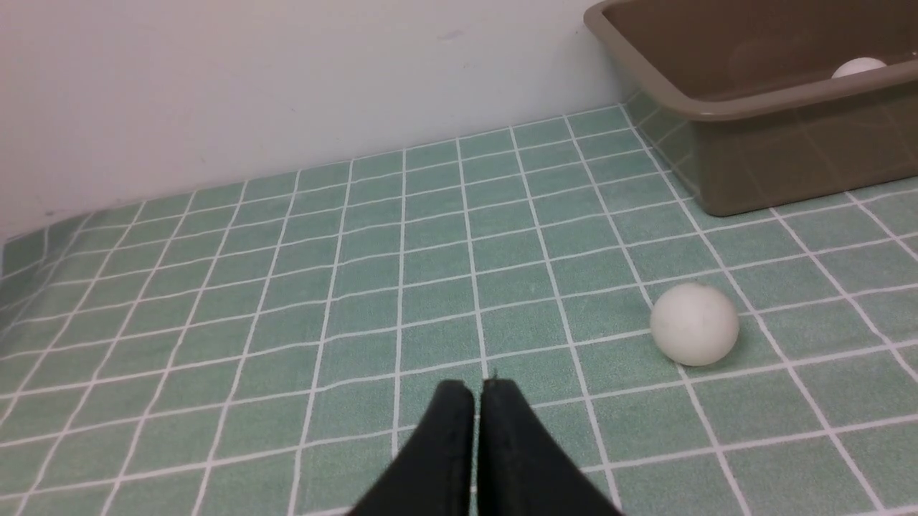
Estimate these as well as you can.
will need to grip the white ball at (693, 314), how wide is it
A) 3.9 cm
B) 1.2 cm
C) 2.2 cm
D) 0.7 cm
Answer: A
